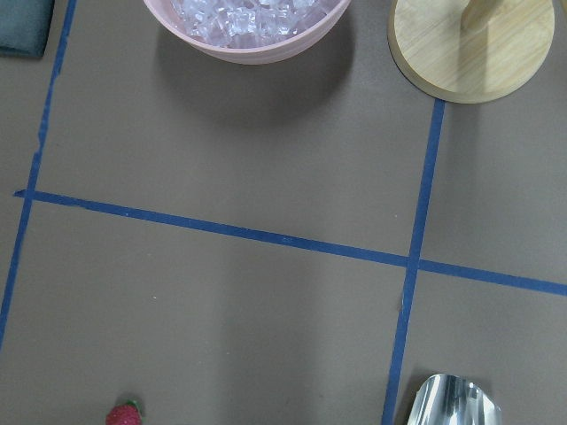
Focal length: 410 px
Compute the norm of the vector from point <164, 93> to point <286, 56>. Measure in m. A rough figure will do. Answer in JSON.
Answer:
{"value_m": 0.15}
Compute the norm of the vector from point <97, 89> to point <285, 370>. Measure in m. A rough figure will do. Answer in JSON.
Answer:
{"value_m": 0.35}
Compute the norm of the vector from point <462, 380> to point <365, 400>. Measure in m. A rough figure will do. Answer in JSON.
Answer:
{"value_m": 0.09}
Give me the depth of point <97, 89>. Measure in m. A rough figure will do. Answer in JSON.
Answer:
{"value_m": 0.43}
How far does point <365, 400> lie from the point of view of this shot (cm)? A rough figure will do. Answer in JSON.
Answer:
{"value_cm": 38}
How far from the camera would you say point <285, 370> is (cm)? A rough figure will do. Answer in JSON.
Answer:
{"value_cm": 39}
